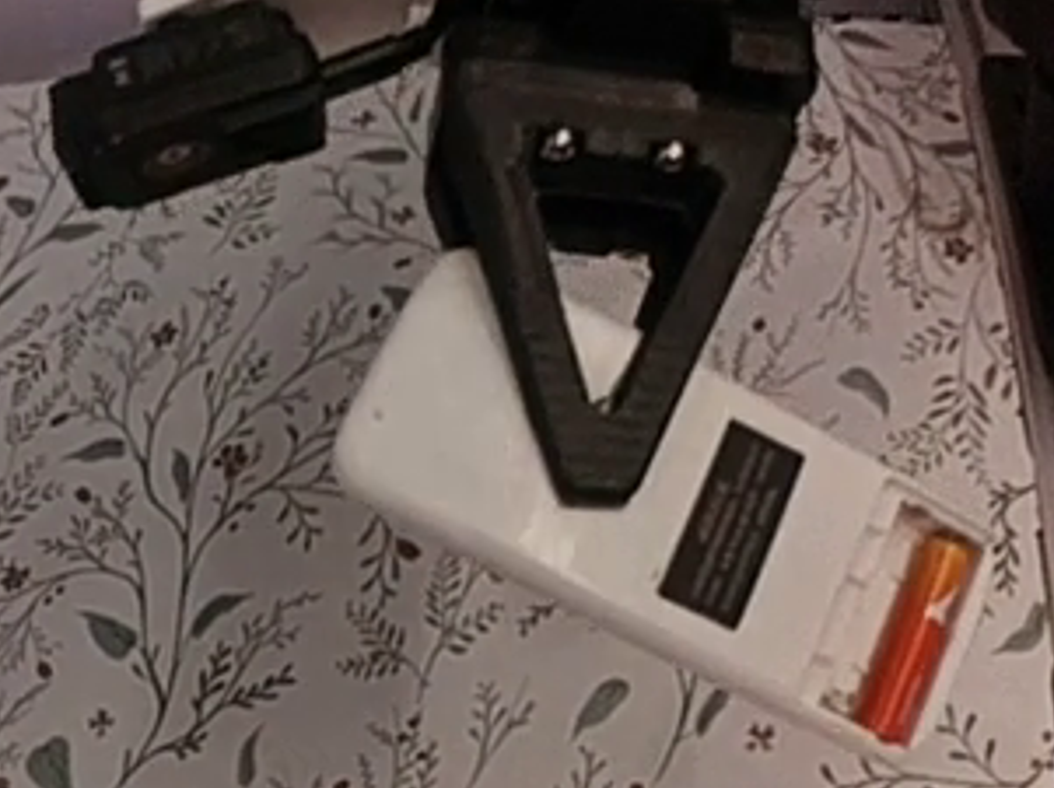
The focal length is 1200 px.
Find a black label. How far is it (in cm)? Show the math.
Pixel: (747, 488)
Edges: (697, 611), (769, 440)
Size in pixels = √((769 - 697)² + (611 - 440)²) = 186 px
Real size ≈ 3.6 cm
Distance from the camera = focal length · real size / size in pixels = 1200 · 3.6 / 186 = 23.2 cm
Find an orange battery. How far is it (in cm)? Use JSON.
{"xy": [919, 635], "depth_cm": 22.1}
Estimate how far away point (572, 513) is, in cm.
21.6
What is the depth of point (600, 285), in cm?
46.4
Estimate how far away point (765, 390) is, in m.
0.462
